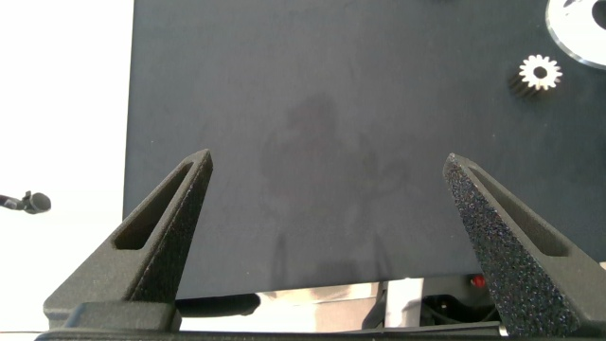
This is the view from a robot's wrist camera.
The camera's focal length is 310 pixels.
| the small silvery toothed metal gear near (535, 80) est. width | 1.6 inches |
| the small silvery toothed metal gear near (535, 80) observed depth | 13.0 inches |
